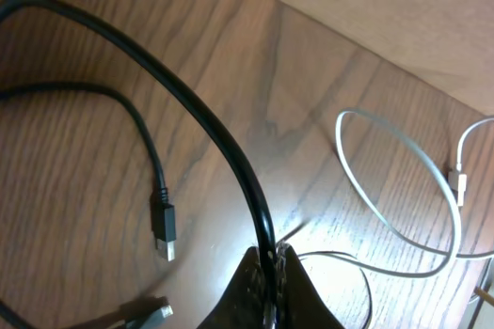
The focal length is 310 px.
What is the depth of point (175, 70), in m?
0.177
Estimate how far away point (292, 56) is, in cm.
19.6
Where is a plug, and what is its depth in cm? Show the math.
Location: (161, 208)
Opposite edges: (161, 188), (165, 257)
Size in pixels = √((165 - 161)² + (257 - 188)²) = 69 px
Real size ≈ 4.4 cm
Depth = focal length × real size / size in pixels = 310 × 4.4 / 69 = 19.8 cm
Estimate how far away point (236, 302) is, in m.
0.063
